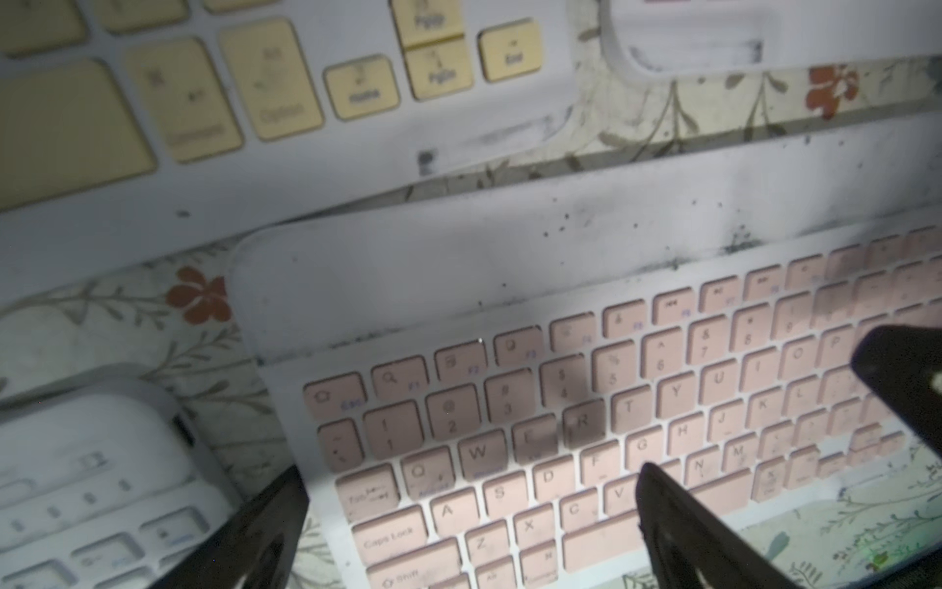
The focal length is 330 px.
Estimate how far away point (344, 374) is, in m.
0.085
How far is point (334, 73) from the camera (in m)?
0.067
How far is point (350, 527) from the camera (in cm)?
9.9
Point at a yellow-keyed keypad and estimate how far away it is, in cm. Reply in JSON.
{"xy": [171, 68], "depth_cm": 6.1}
